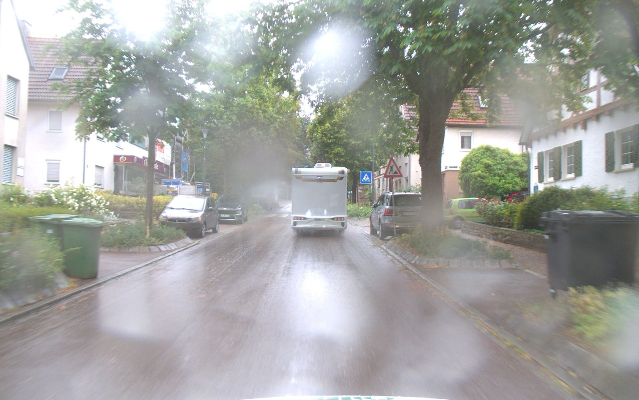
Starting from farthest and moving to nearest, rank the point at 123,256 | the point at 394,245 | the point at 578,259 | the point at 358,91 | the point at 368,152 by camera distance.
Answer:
the point at 368,152
the point at 358,91
the point at 394,245
the point at 123,256
the point at 578,259

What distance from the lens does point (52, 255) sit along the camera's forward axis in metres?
9.00

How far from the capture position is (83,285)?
9.37m

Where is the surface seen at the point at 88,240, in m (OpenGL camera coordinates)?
(-4.31, -0.76, -9.80)

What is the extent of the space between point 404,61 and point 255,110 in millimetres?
21906

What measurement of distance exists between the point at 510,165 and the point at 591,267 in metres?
22.7

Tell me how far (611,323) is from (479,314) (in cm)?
208

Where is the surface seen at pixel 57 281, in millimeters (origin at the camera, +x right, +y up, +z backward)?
(-4107, -1239, -8242)

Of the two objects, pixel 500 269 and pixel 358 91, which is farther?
pixel 358 91

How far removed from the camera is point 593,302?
6581 mm

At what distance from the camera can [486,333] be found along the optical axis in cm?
629

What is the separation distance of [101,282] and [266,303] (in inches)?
143

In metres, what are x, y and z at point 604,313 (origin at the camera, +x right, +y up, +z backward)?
(2.95, -1.17, -5.67)

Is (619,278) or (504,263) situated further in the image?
(504,263)

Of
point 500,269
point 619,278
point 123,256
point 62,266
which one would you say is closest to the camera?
point 619,278

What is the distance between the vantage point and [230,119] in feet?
105

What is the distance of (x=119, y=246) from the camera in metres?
14.5

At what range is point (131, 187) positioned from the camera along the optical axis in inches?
1632

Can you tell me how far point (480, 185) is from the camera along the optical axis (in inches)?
1127

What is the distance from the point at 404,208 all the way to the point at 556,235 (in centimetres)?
1169

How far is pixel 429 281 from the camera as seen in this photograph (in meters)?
10.2

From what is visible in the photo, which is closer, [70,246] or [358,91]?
[70,246]

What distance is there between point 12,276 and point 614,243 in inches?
327
